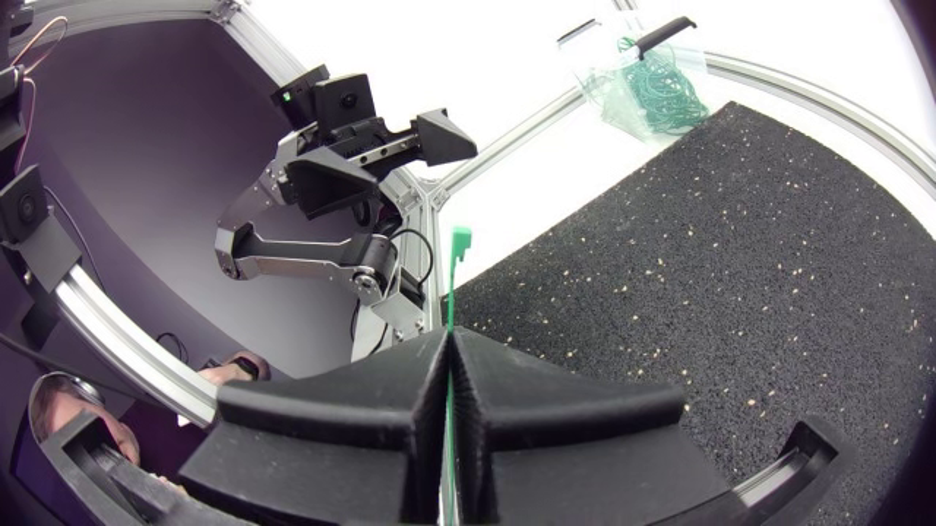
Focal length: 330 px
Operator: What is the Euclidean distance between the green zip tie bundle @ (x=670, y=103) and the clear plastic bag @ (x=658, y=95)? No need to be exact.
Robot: about 24 mm
